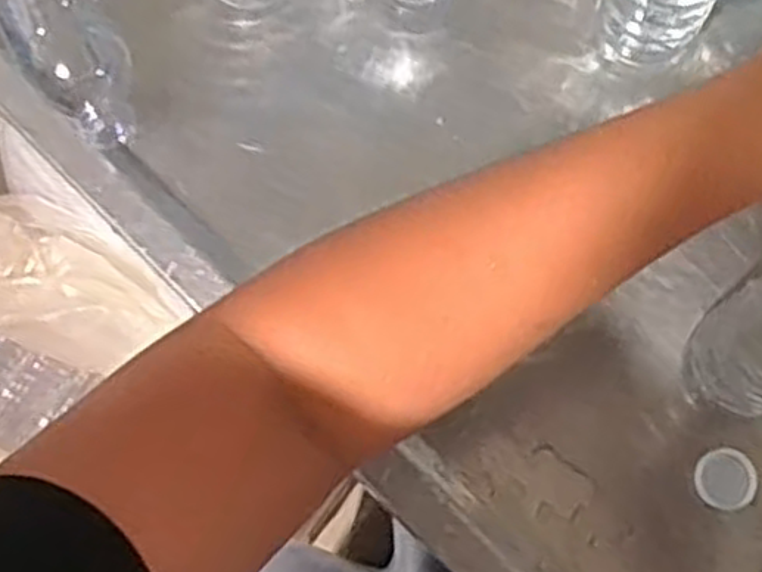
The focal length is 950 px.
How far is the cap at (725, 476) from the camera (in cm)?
51.2
